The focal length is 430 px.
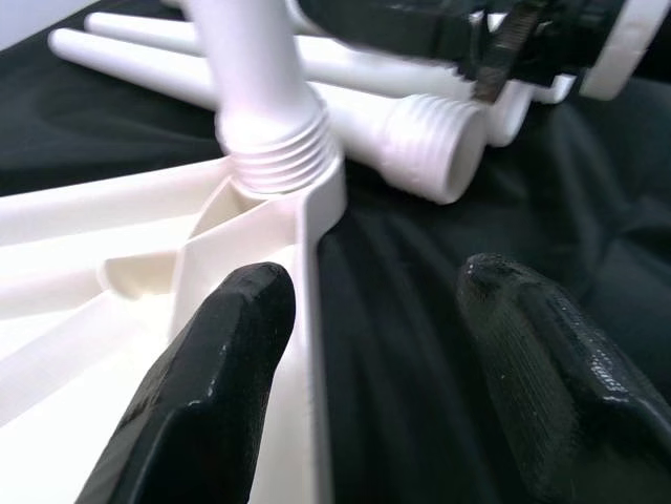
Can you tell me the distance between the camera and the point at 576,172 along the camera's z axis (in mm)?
253

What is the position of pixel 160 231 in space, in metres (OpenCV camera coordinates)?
(-0.094, -0.010, 0.224)

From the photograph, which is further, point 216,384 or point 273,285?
point 273,285

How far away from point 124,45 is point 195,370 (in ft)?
1.211

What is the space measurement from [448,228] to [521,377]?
0.534ft

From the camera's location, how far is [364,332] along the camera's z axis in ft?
0.656

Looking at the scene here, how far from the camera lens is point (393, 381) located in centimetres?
18.5

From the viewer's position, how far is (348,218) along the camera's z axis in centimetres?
23.6

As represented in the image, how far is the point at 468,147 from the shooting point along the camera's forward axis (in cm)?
20.9

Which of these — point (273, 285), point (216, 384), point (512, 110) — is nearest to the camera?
point (216, 384)

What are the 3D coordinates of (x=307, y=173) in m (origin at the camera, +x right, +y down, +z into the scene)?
(-0.015, -0.035, 0.191)

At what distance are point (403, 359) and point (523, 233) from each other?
0.098 meters

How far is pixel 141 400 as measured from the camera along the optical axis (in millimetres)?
60

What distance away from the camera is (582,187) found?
24.6 centimetres

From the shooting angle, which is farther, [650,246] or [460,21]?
[650,246]

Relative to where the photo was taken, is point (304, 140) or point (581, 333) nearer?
point (581, 333)

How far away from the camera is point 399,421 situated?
17.4 cm

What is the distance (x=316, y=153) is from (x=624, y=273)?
16.2 centimetres

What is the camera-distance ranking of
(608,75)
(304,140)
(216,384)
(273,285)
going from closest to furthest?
(216,384) < (273,285) < (608,75) < (304,140)

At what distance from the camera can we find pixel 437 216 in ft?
0.766

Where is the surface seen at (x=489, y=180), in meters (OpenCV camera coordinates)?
(0.087, -0.042, 0.250)

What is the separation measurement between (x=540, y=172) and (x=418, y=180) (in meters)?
0.091

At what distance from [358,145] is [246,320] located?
6.60 inches
